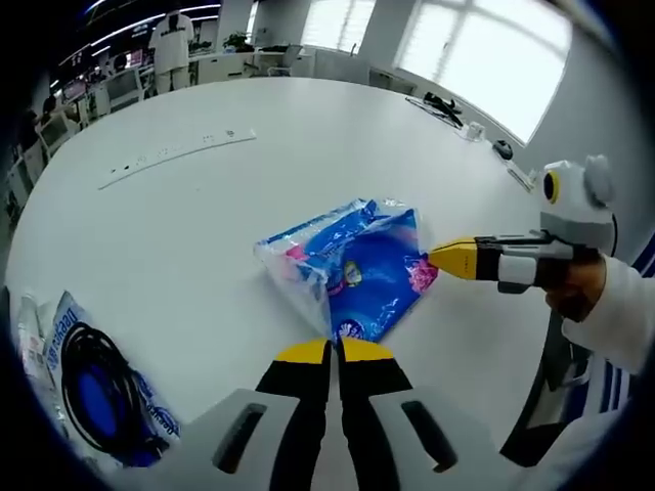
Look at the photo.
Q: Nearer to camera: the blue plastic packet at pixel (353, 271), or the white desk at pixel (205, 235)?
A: The blue plastic packet
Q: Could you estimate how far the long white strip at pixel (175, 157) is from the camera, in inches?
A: 9.7 in
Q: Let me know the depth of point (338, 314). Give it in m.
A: 0.129 m
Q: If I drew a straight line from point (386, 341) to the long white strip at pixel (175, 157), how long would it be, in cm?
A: 37.0 cm
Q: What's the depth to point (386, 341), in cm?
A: 16.6 cm
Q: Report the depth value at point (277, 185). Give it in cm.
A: 25.1 cm
